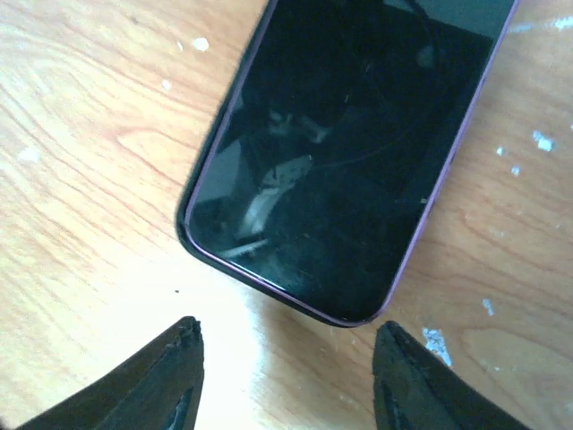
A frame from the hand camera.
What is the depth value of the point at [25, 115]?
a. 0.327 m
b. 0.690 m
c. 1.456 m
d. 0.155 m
d
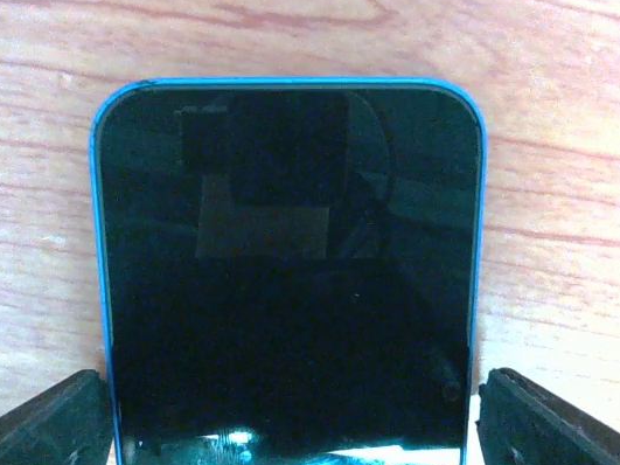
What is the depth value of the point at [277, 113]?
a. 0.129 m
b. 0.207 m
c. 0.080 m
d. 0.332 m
c
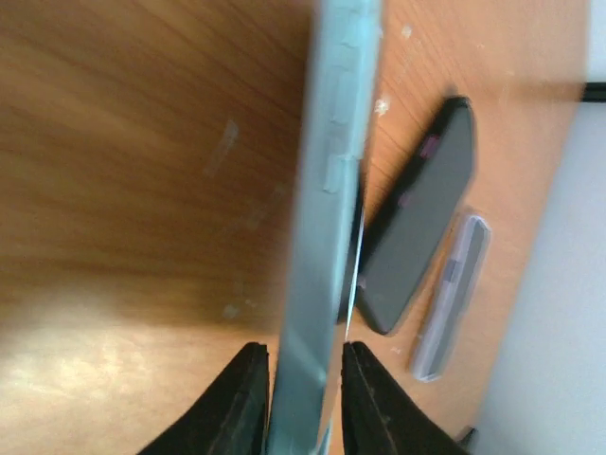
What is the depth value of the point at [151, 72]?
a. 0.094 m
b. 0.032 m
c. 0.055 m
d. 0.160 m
a
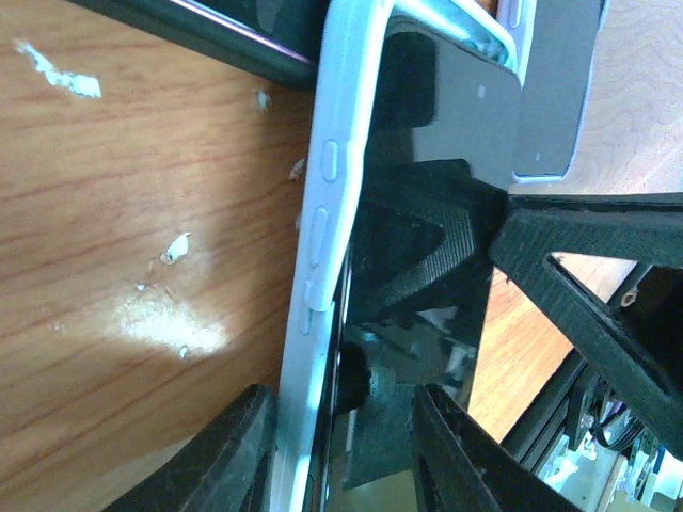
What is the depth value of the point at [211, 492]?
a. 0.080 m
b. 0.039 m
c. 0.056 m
c
